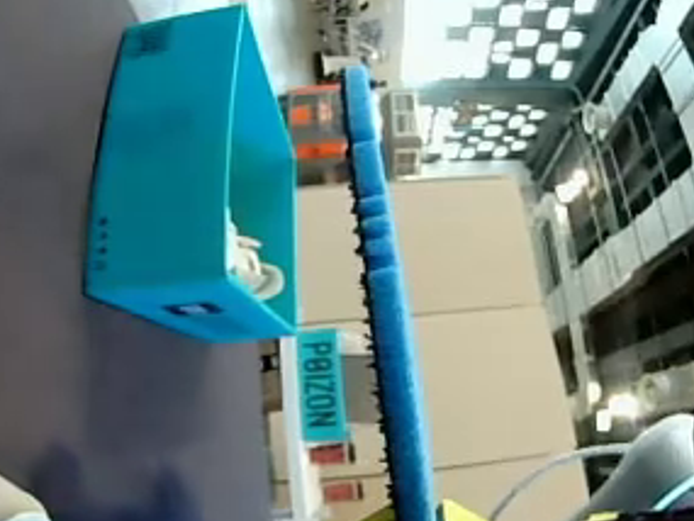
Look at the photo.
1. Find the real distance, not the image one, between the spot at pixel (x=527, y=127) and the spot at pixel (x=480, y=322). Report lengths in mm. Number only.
6970
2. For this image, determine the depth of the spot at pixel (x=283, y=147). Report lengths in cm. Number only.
80.0
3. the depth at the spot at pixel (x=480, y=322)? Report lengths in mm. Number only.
2479
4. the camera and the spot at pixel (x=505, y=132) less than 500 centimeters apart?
no
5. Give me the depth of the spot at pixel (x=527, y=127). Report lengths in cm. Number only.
843.8
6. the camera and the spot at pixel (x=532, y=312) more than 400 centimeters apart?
no
